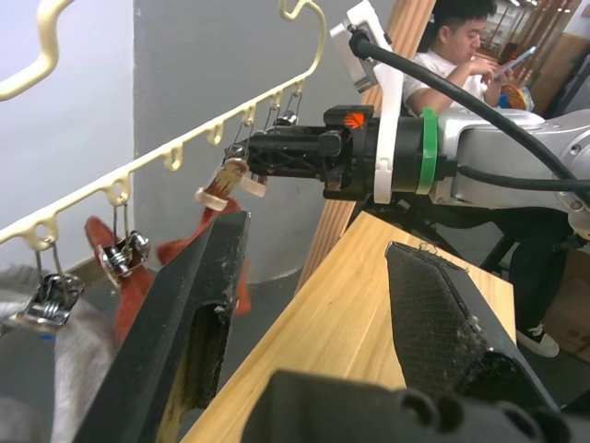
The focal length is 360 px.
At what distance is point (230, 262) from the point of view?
73 millimetres

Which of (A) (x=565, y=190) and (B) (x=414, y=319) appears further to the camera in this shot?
(A) (x=565, y=190)

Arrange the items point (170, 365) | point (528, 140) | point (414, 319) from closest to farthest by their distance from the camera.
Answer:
1. point (170, 365)
2. point (414, 319)
3. point (528, 140)

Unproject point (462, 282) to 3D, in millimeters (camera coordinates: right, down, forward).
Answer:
(35, 13, 77)

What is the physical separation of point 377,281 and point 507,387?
53.0 centimetres

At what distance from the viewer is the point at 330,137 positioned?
0.695ft

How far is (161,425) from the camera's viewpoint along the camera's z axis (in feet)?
0.163

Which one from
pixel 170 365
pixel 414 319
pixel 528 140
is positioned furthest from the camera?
pixel 528 140

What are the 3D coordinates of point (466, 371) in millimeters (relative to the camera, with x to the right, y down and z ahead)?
(30, 27, 64)

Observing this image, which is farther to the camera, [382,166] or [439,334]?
[382,166]

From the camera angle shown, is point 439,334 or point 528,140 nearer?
point 439,334

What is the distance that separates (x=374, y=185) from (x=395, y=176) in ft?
0.047

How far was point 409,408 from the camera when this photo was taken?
1.79 inches

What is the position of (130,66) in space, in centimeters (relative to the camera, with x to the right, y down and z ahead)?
(-44.0, -41.4, 97.1)

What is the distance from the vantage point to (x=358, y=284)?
57.3 cm

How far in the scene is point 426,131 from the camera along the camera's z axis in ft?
0.728

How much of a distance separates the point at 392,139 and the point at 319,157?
0.149 feet

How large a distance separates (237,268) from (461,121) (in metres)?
0.197

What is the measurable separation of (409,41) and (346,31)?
34.5 centimetres

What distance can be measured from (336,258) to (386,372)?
0.778 feet

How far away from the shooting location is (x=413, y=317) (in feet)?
0.278

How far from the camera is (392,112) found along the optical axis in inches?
8.66

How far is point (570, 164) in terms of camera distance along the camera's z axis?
195 mm
